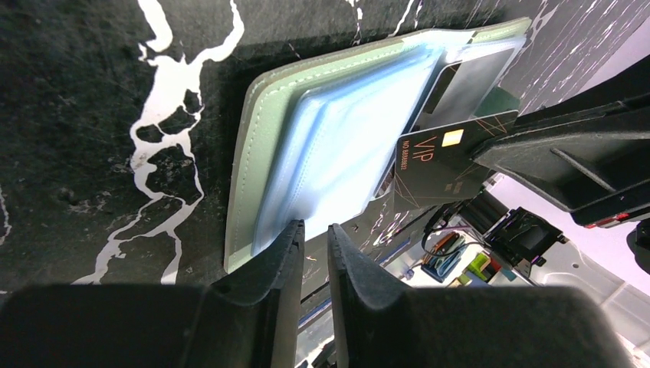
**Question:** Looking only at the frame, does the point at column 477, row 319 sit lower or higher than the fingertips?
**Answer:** In the frame, the point at column 477, row 319 appears lower than the fingertips.

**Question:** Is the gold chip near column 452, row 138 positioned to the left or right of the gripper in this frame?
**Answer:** From what I can see, right.

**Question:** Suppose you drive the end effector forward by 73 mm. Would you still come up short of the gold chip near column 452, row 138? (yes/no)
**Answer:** no

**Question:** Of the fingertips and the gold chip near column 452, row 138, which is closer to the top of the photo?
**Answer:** The gold chip near column 452, row 138 is nearer the top of the photo than the fingertips.

